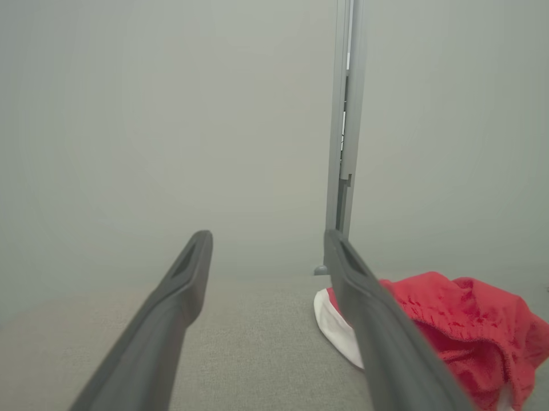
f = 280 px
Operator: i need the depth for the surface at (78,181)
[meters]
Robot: 0.671
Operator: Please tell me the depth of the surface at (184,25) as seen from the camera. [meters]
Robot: 0.608
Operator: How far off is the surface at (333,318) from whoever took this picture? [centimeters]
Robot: 34.3
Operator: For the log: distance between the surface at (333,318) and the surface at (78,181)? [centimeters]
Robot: 67.0
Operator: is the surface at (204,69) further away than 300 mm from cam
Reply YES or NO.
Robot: YES
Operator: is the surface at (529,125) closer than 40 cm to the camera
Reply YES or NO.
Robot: NO
